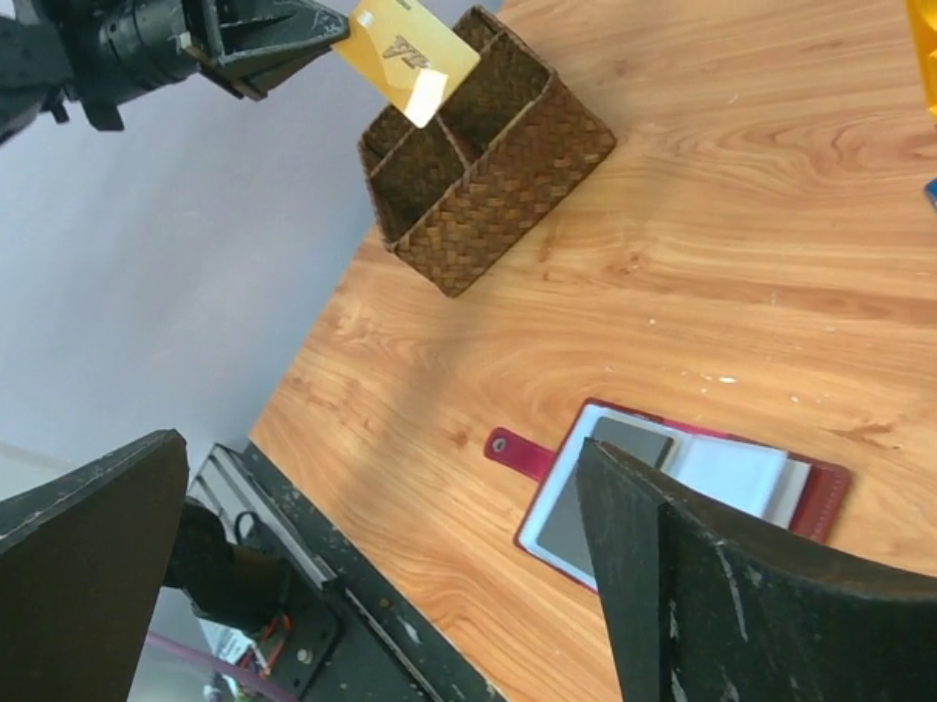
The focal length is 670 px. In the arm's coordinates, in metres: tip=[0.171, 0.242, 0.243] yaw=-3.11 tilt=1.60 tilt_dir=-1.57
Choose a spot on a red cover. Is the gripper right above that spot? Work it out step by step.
Red cover: at (820, 499)
Where the gripper would land: (803, 678)
Offset right in the picture ≈ 0.035 m
Offset up in the picture ≈ 0.066 m
Picture right, in the arm's axes = (cos(yaw), sin(yaw)) = (cos(-3.11), sin(-3.11)) = (-1.000, -0.032)
Picture up, in the arm's axes = (-sin(yaw), cos(yaw)) = (0.032, -1.000)
Move = offset right × picture right + offset up × picture up = 0.035 × (-1.000, -0.032) + 0.066 × (0.032, -1.000) = (-0.033, -0.067) m
Target = tip + move = (0.171, 0.242) + (-0.033, -0.067) = (0.138, 0.175) m
Distance to move = √((-0.033)² + (-0.067)²) = 0.075 m
Lined up (within 0.02 m)? 0.075 ≥ 0.02, so no
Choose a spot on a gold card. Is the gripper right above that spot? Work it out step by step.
Gold card: at (405, 50)
Where the gripper would land: (803, 678)
Offset right in the picture ≈ -0.027 m
Offset up in the picture ≈ 0.318 m
Picture right, in the arm's axes = (cos(yaw), sin(yaw)) = (cos(-3.11), sin(-3.11)) = (-1.000, -0.032)
Picture up, in the arm's axes = (-sin(yaw), cos(yaw)) = (0.032, -1.000)
Move = offset right × picture right + offset up × picture up = -0.027 × (-1.000, -0.032) + 0.318 × (0.032, -1.000) = (0.037, -0.317) m
Target = tip + move = (0.171, 0.242) + (0.037, -0.317) = (0.208, -0.075) m
Distance to move = √(0.037² + (-0.317)²) = 0.319 m
Lined up (within 0.02 m)? 0.319 ≥ 0.02, so no
